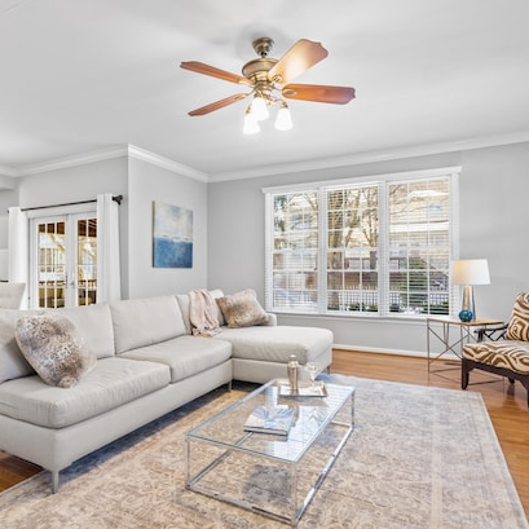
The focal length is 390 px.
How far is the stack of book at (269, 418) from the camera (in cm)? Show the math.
Endpoints: (247, 416), (293, 422)
True size ~ 25.3 cm
Size in the image = sqrt((293 - 247)**2 + (422 - 416)**2) = 46 px
Depth = focal length * true size / size in the image = 390 * 25.3 / 46 = 214.5 cm
